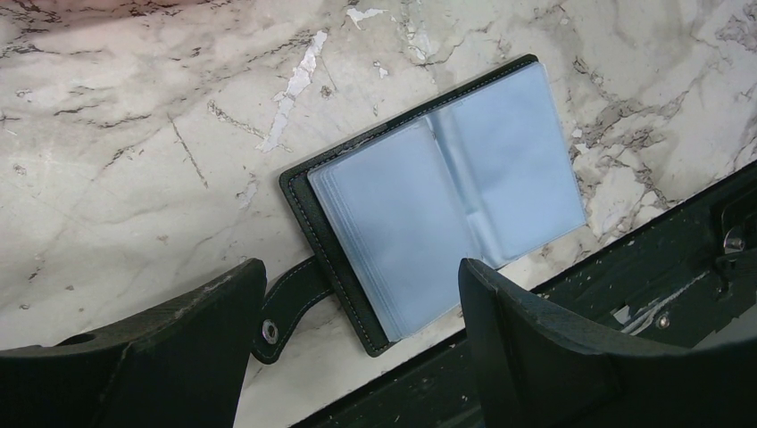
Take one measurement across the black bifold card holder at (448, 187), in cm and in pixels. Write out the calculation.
Physical size ≈ 10.0 cm
Edge pixels: (361, 134), (448, 311)
Size in pixels = √((448 - 361)² + (311 - 134)²) = 197 px
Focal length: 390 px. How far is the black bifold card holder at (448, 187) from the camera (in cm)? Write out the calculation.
Depth = focal length · physical size / size in pixels = 390 · 10.0 / 197 = 19.8 cm
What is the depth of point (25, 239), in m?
0.14
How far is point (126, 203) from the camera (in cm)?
14.9
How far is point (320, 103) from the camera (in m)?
0.18
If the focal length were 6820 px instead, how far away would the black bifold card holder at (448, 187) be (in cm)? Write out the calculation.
Depth = focal length · physical size / size in pixels = 6820 · 10.0 / 197 = 346.2 cm
